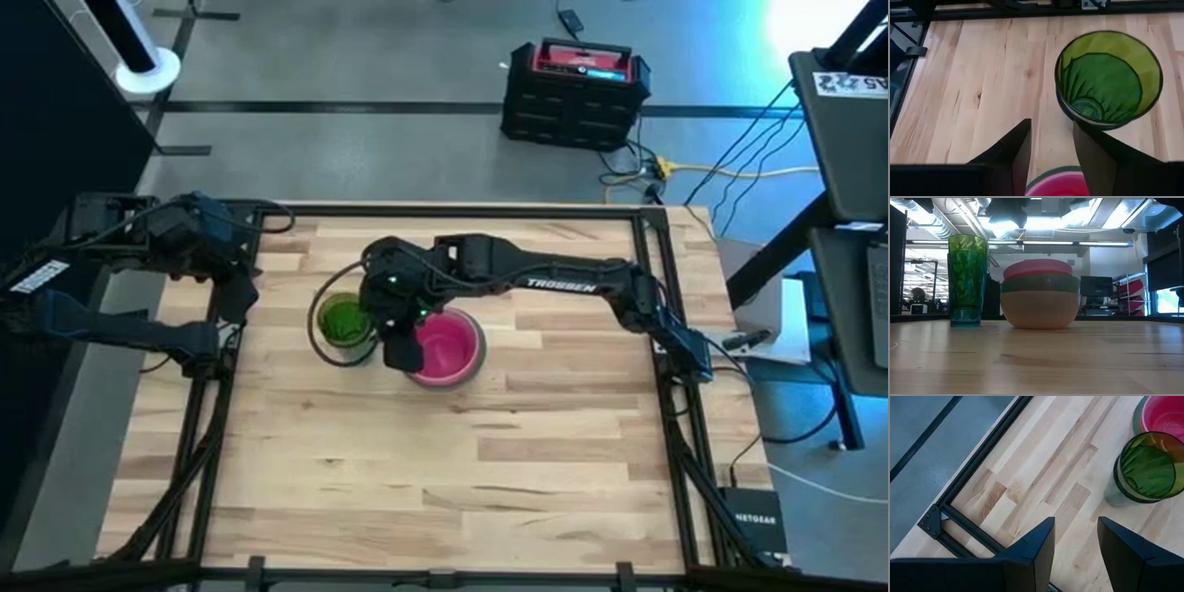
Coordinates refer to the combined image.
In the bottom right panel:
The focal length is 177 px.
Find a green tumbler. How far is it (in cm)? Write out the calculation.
Location: (1153, 465)
Edges: (1142, 432), (1162, 498)
Apparent span = √((1162 - 1142)² + (498 - 432)²) = 69 px
Actual span ≈ 9.3 cm
Depth = focal length · actual span / apparent span = 177 · 9.3 / 69 = 23.9 cm
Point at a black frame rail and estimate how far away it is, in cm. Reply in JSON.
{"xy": [956, 486], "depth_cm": 43.4}
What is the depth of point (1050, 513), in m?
0.41
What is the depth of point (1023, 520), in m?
0.41
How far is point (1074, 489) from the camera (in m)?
0.42
